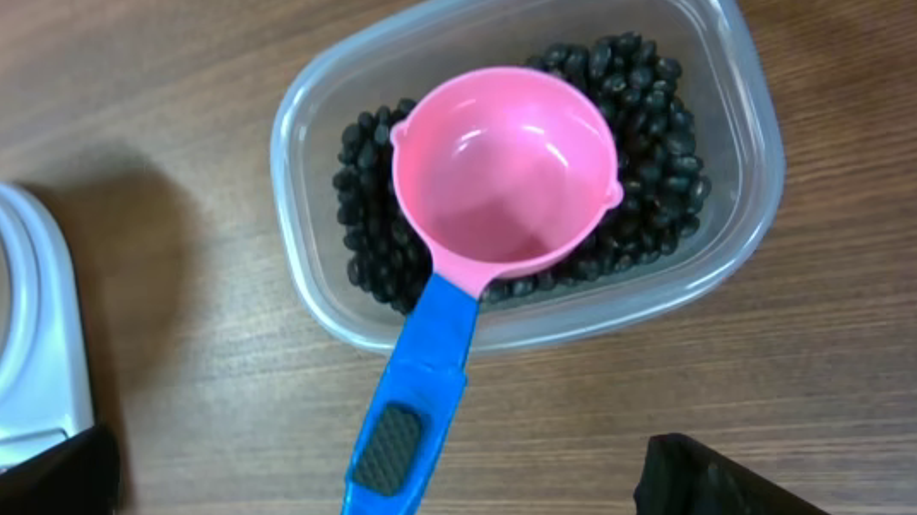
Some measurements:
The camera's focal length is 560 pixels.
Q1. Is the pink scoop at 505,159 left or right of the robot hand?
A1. I'm going with right.

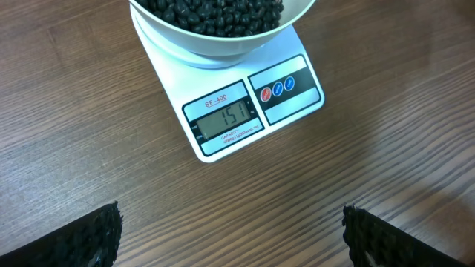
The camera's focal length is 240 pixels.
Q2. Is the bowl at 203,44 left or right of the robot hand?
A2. I'm going with left.

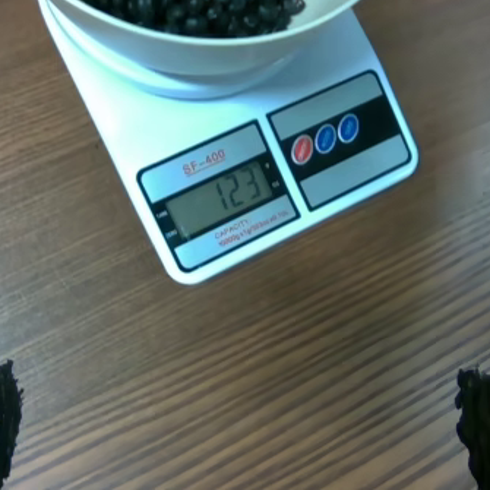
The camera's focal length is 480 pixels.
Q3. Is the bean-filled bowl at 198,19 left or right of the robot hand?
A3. I'm going with left.

